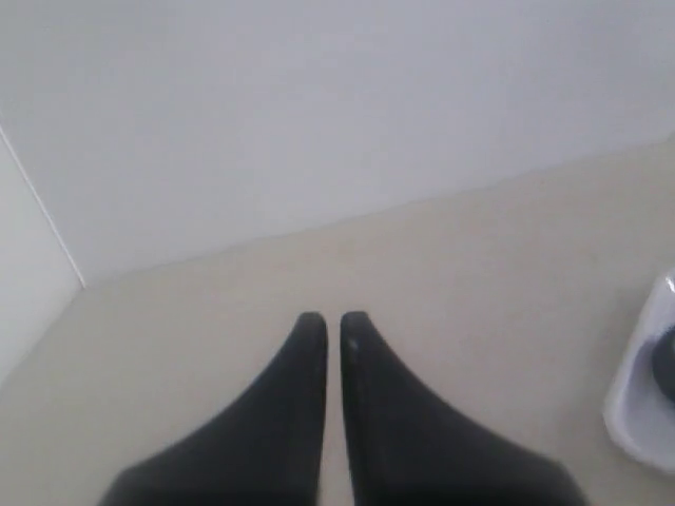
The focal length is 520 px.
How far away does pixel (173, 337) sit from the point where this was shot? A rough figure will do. 543 millimetres
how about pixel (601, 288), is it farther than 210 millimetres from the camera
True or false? true
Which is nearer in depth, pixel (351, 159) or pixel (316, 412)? pixel (316, 412)
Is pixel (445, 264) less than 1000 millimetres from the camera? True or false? true
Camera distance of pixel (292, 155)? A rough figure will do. 657 millimetres
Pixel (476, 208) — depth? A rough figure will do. 634 millimetres
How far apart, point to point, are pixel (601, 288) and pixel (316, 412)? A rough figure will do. 427 millimetres
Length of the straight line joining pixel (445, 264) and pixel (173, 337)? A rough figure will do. 294 millimetres
